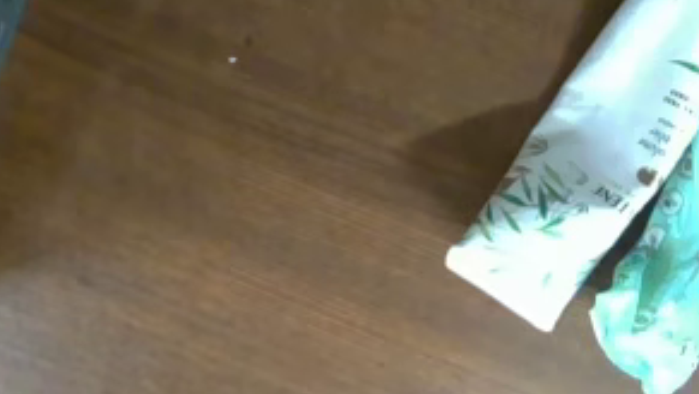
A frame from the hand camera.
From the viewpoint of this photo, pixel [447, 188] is 36.5 cm away.
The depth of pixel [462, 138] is 36.2 cm.
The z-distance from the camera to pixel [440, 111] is 36.0 cm.
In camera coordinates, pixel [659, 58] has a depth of 32.0 cm.
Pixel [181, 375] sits 37.8 cm from the camera.
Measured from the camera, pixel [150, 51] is 35.8 cm away.
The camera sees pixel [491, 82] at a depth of 35.8 cm.
